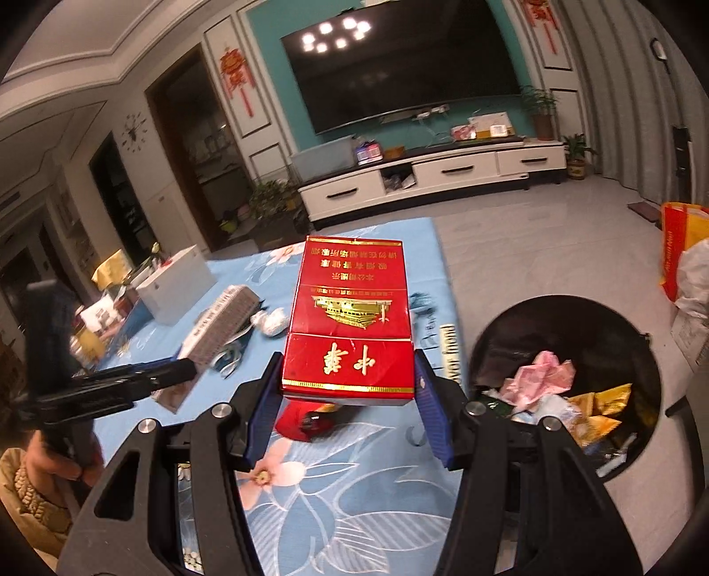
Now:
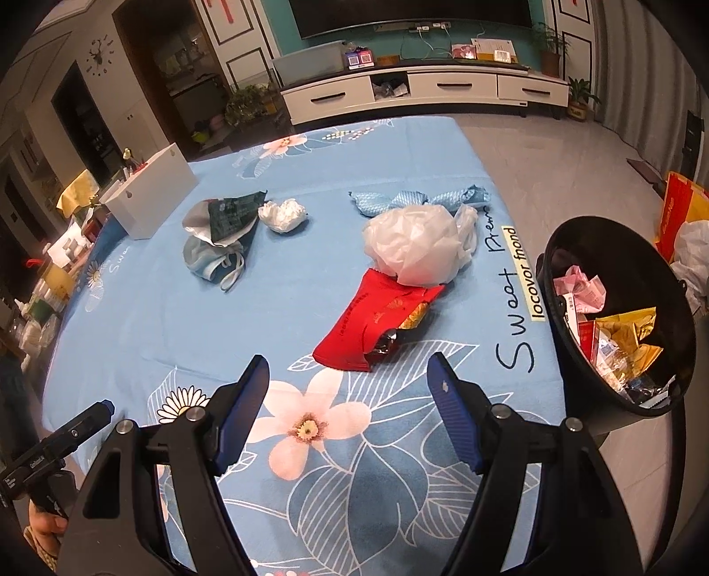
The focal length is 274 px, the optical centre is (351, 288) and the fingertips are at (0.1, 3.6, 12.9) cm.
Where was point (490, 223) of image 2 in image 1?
[432, 323]
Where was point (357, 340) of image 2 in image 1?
[294, 418]
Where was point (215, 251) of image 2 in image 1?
[219, 346]
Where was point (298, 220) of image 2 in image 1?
[282, 327]
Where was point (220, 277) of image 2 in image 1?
[221, 366]
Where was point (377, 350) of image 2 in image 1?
[307, 426]
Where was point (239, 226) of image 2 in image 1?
[239, 329]
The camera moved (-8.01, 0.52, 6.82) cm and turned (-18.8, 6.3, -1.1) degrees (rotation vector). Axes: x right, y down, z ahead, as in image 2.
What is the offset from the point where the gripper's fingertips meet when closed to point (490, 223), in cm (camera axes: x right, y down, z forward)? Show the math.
Match in image 1: (432, 323)
Lens distortion: too large to triangulate
Depth ~ 24.5 cm
Right of the camera ~ 14.1 cm
Down from the camera ~ -6.6 cm
Offset = (right, down, depth) - fingertips = (14.1, -6.6, 24.5) - (0.1, 3.6, 12.9) = (14.0, -10.2, 11.6) cm
Would the fingertips close on that exact spot? no
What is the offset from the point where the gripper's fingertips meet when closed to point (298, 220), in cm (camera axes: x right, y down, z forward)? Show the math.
Match in image 1: (282, 327)
Lens distortion: small
Without the rotation = (282, 327) rotated by (18.8, -6.3, 1.1) degrees = (248, 234)
Disparity in x = 248 - 298 = -50 px
Pixels from centre = 248 - 351 = -103 px
Depth = (focal length * move right - pixels from centre * move ahead) / disparity = (274 * (-8.01) - (-103) * 6.82) / (-50) = (-2194.74 - (-702.46)) / (-50) = -1492.28 / (-50) = 29.8 cm
Right of the camera ~ -5.9 cm
Down from the camera ~ -7.6 cm
Offset = (right, down, depth) - fingertips = (-5.9, -7.6, 29.8) - (0.1, 3.6, 12.9) = (-6.0, -11.2, 16.9) cm
Would the fingertips close on that exact spot? no
